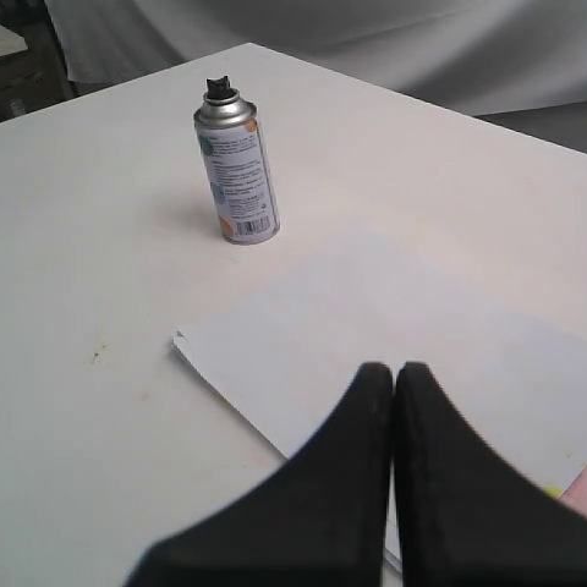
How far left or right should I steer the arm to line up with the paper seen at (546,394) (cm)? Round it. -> I'd say 12 cm right.
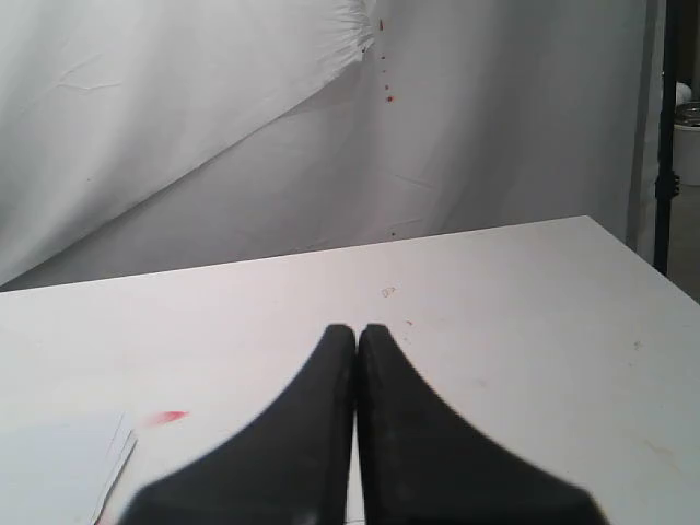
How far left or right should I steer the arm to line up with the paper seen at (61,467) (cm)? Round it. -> I'd say 21 cm left.
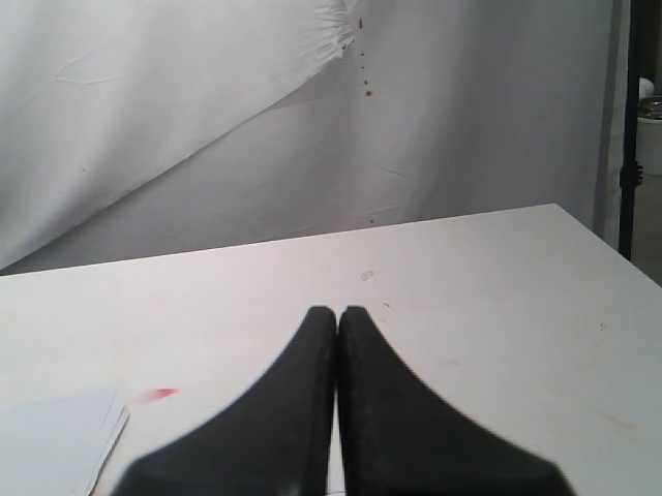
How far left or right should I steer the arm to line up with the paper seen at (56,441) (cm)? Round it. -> I'd say 21 cm left.
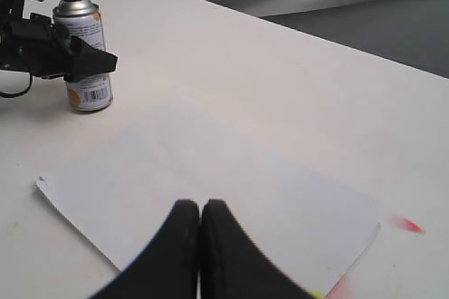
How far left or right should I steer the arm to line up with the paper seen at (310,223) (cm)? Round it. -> I'd say 12 cm right.
